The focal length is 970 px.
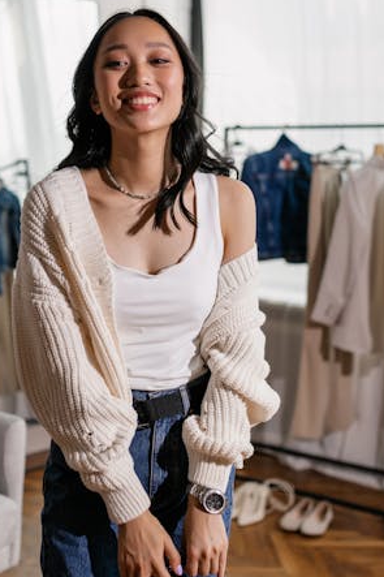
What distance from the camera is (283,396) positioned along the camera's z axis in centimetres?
474

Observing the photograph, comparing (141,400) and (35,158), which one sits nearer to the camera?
(141,400)

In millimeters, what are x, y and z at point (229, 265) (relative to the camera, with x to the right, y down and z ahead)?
(64, -40, 1649)

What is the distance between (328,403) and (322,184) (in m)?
0.92

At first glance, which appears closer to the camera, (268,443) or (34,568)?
(34,568)

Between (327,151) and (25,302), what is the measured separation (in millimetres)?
2877

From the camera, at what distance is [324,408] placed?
4095 mm

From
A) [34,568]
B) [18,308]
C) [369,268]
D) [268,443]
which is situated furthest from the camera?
[268,443]

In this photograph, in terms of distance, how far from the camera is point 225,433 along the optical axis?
157cm

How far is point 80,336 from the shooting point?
1.51 meters

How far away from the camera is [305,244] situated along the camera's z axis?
408 centimetres

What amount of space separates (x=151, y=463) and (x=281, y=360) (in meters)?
3.13

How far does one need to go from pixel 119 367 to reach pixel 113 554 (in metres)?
0.32

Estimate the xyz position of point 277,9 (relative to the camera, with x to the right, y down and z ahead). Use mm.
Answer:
(407, -1320, 4568)

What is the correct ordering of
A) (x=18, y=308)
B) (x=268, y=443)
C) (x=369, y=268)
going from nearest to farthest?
(x=18, y=308) < (x=369, y=268) < (x=268, y=443)

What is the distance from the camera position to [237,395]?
5.28 ft

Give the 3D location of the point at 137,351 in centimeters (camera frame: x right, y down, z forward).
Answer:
(-9, 10, 159)

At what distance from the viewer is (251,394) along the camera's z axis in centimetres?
161

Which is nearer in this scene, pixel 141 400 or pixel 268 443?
pixel 141 400

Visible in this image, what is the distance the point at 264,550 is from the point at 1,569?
1.12 meters

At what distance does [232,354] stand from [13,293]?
1.24 feet

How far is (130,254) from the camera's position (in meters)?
1.59

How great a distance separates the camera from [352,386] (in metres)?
4.05
